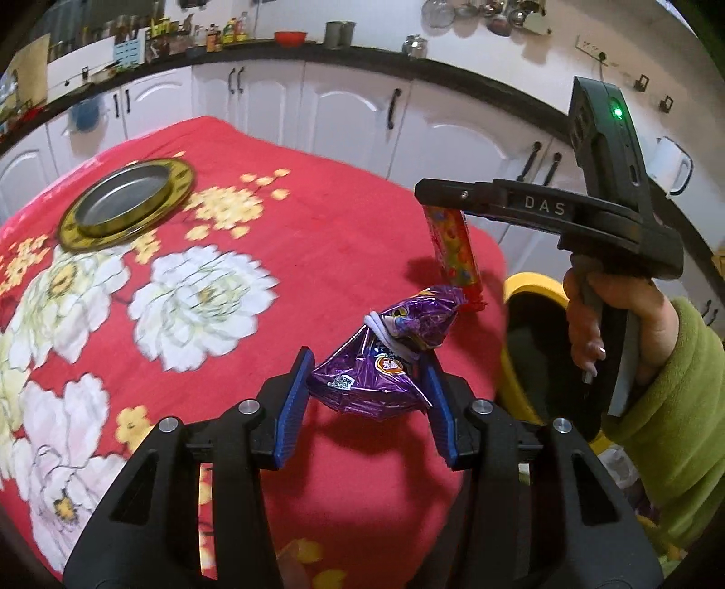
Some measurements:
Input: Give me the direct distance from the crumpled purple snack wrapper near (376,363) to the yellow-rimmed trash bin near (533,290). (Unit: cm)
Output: approx. 34.8 cm
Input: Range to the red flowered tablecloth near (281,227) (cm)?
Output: approx. 24.5 cm
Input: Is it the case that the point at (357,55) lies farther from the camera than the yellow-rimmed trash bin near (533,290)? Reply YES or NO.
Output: YES
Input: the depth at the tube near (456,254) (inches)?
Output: approx. 7.5 in
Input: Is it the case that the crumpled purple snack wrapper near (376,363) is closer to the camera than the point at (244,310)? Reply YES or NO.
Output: YES
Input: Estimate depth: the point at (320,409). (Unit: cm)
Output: approx. 14.5 cm
